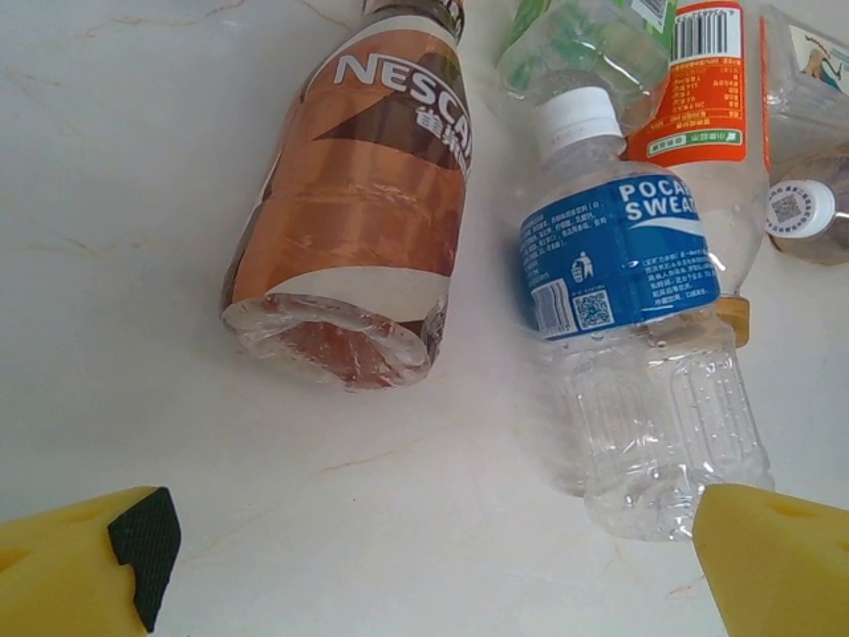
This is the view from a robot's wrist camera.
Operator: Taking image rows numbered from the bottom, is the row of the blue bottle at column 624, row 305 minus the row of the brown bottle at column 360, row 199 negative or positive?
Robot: negative
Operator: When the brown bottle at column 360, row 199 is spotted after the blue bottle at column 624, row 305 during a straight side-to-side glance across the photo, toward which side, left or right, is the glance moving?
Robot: left
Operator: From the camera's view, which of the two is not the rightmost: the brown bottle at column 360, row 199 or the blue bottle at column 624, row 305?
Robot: the brown bottle
